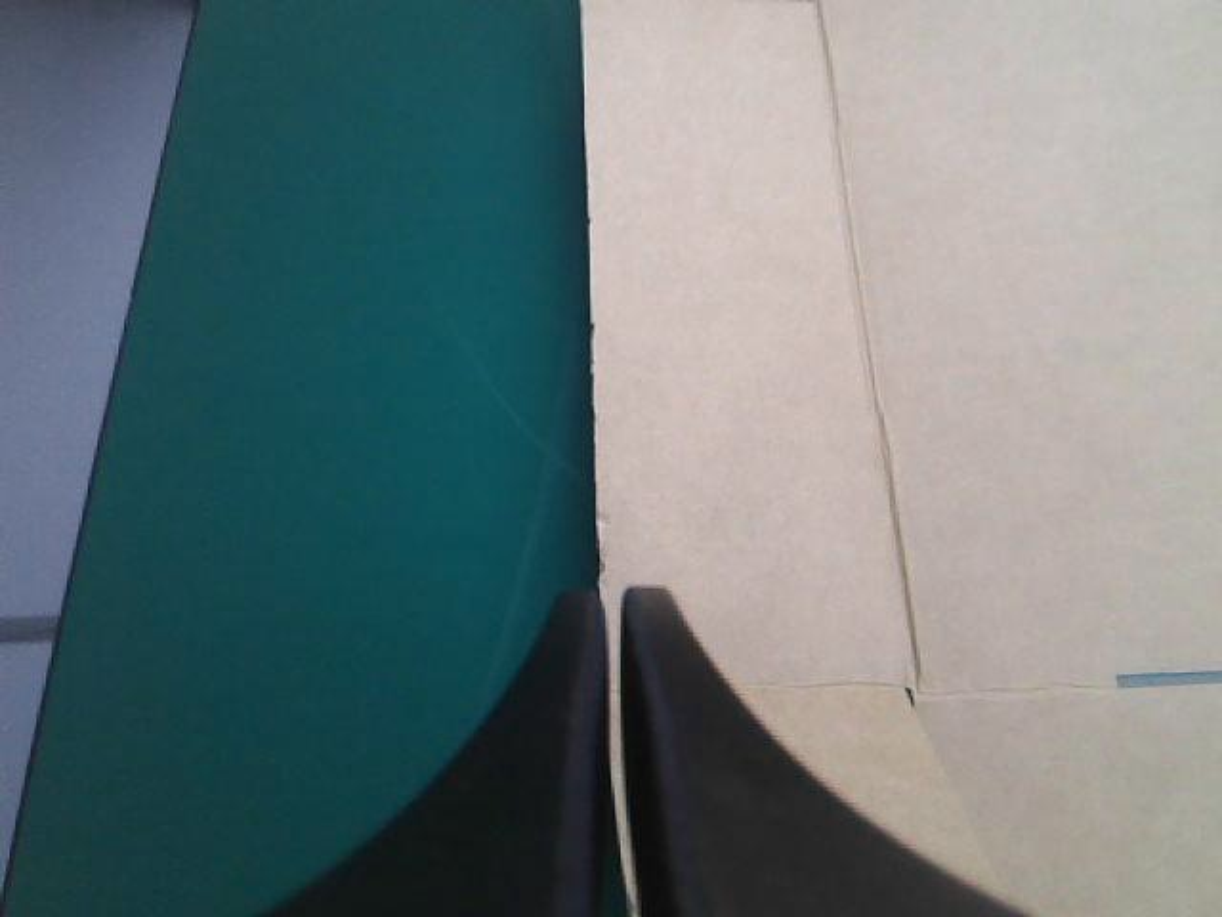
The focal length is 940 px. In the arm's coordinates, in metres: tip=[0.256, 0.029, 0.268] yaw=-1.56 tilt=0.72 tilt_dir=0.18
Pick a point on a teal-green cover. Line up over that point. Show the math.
Teal-green cover: pixel (337, 530)
Going straight down, the gripper lands at: (710, 714)
Error right in the image ≈ -0.135 m
Error up in the image ≈ 0.070 m
Image right, in the arm's axes = (cos(yaw), sin(yaw)) = (cos(-1.56), sin(-1.56)) = (0.011, -1.000)
Image up, in the arm's axes = (-sin(yaw), cos(yaw)) = (1.000, 0.011)
Move = error right × image right + error up × image up = -0.135 × (0.011, -1.000) + 0.070 × (1.000, 0.011) = (0.069, 0.136) m
New position = tip + move = (0.256, 0.029) + (0.069, 0.136) = (0.325, 0.165) m
Length of the move = √(0.069² + 0.136²) = 0.153 m
Already lined up (within 0.02 m)? 0.153 ≥ 0.02, so no
